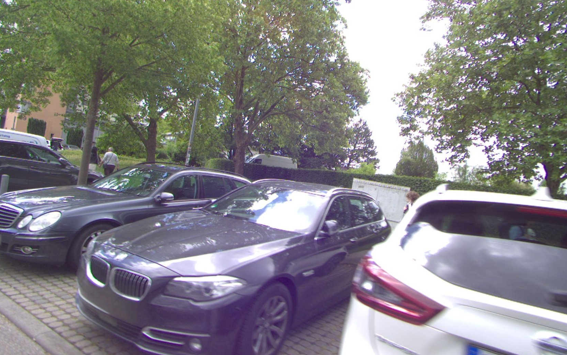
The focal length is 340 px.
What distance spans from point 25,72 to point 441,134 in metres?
24.0

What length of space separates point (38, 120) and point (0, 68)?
27.7 metres

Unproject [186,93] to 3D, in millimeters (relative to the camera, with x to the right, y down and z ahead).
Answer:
(-2520, -2096, 8908)

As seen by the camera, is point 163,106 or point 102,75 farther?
point 163,106

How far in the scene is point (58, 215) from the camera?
4.03 metres

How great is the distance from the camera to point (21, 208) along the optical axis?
4.13 meters

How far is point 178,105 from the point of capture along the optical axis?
110ft

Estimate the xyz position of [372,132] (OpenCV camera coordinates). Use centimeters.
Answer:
(1344, -650, 5052)

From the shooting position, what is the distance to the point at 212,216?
396cm

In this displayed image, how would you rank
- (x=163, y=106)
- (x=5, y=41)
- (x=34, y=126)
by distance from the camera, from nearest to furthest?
(x=5, y=41) < (x=163, y=106) < (x=34, y=126)

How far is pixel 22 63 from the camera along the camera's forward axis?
2481 cm

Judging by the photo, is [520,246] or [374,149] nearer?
[520,246]

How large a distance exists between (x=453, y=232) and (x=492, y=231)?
221 mm

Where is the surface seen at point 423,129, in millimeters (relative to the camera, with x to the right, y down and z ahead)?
(6177, -2029, 14732)

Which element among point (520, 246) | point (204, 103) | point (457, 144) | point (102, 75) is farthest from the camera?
point (204, 103)

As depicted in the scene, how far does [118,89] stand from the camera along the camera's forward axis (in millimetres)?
9746

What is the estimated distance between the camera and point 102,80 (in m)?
8.85

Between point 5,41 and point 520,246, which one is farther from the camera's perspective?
point 5,41

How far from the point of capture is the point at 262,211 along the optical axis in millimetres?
5050

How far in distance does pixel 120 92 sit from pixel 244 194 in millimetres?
6379

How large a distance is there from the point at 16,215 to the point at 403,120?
51.8 ft

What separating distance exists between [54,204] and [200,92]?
613 centimetres

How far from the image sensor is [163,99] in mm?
8631
